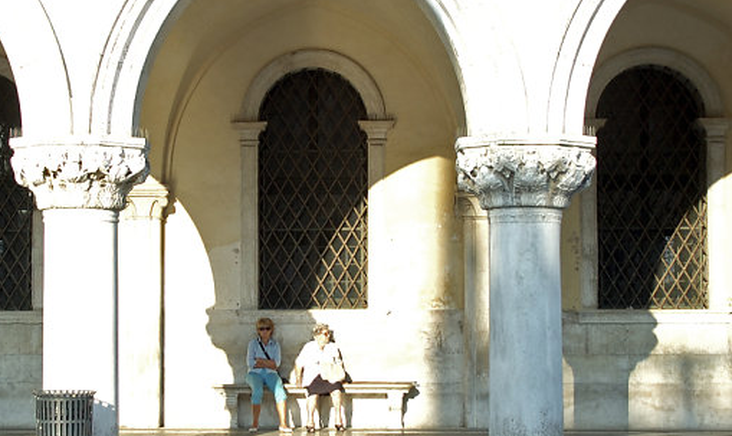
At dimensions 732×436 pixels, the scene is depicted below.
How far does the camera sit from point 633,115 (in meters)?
18.0

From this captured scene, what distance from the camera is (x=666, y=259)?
58.8 ft

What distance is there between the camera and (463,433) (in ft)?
55.8

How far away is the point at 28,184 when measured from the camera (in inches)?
536

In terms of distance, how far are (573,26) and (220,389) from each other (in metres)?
6.19

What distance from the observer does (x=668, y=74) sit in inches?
712

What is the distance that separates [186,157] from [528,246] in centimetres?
561

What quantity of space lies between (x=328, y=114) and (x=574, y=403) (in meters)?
4.02

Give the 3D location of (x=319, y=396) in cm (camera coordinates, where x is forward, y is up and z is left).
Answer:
(1737, -184, 48)

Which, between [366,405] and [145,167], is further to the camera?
[366,405]

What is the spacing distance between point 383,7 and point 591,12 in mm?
4107

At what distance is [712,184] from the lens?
17841 mm

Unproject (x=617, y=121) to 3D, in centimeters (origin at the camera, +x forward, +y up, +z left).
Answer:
(1803, 103, -269)

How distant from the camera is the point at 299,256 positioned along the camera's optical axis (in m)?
18.0

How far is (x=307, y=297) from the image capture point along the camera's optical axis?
58.8 ft

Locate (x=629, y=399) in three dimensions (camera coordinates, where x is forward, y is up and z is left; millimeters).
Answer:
(17653, -1886, -2738)

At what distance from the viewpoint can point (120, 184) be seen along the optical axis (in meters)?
13.5

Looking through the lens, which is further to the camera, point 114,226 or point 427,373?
point 427,373

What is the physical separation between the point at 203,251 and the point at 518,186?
17.8ft

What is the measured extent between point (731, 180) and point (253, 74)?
517 centimetres
